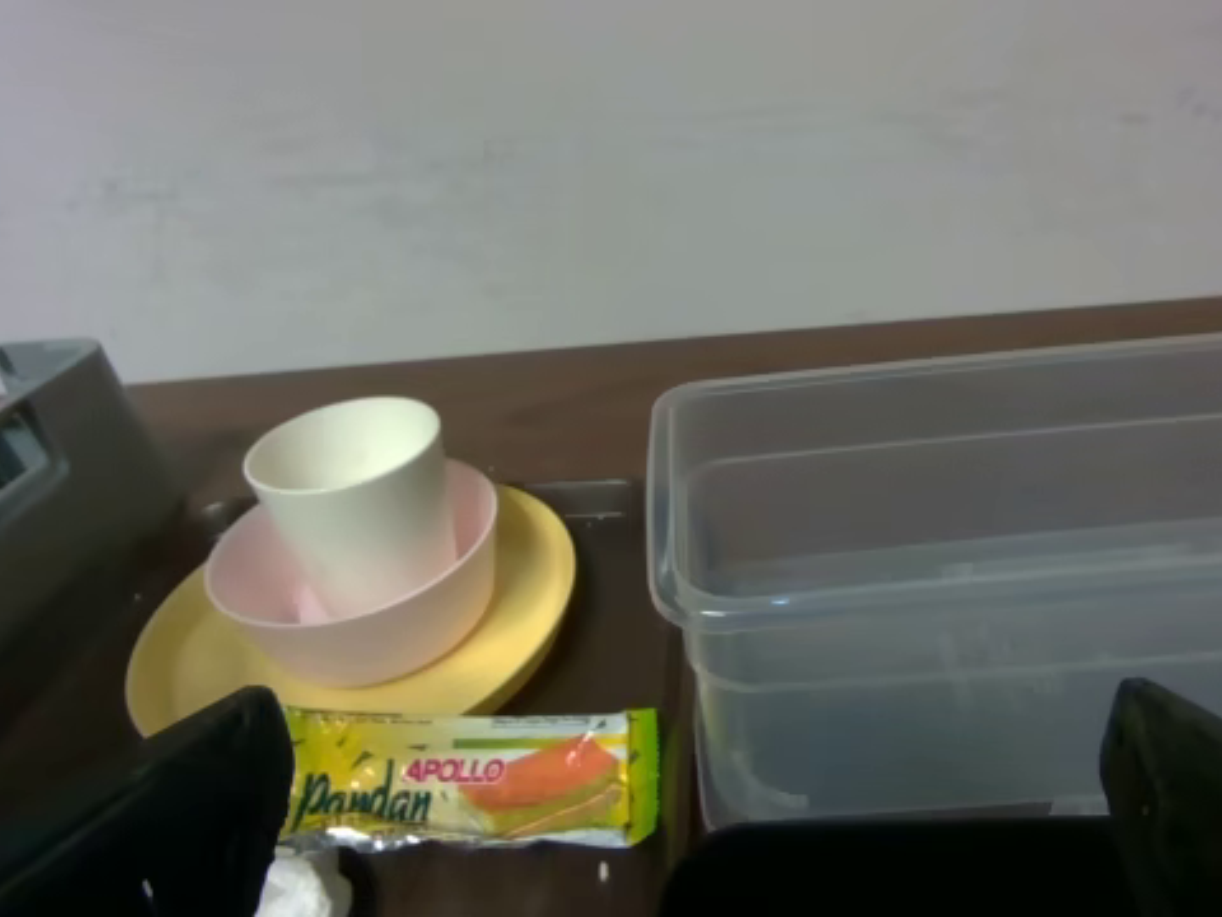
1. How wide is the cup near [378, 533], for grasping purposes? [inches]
I'd say 3 inches.
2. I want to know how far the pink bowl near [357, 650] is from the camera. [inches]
It's 12 inches away.
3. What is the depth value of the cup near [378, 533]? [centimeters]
31 centimeters, roughly.
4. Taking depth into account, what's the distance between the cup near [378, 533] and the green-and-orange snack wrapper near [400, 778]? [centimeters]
I get 9 centimeters.
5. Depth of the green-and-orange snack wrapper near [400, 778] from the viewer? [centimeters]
27 centimeters, roughly.
